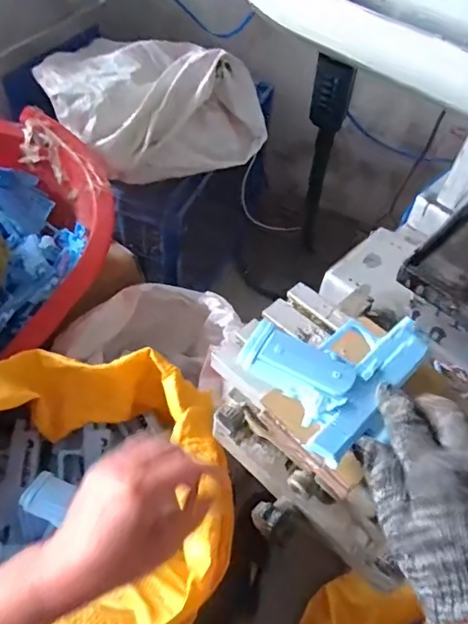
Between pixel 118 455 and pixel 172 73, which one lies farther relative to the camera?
pixel 172 73

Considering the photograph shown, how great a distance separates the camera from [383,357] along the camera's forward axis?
0.375 metres

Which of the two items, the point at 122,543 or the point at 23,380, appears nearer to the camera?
the point at 122,543

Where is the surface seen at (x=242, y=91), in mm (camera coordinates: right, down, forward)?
(20, -482, 1114)

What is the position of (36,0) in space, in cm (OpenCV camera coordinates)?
(-52.4, -82.5, 135.5)

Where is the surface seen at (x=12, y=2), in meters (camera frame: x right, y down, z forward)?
(-0.547, -0.761, 1.259)

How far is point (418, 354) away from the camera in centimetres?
38.9

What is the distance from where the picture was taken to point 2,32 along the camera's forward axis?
1274mm

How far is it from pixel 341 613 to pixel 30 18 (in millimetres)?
1537

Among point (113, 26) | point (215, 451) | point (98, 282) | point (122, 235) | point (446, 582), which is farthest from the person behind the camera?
point (113, 26)

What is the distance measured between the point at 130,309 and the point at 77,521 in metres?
0.613

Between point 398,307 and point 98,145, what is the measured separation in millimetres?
700

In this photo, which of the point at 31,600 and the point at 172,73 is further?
the point at 172,73

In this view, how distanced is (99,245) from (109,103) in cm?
35.5

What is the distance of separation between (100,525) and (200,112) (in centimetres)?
99.2

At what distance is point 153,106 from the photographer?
1.025 m

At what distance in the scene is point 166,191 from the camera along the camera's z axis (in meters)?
1.311

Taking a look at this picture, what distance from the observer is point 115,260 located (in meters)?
1.022

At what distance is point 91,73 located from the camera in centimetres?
105.9

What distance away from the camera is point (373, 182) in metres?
1.710

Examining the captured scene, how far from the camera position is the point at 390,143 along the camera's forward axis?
5.340 feet

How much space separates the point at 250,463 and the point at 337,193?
146.9cm

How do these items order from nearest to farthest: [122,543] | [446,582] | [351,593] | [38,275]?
[446,582] < [122,543] < [351,593] < [38,275]
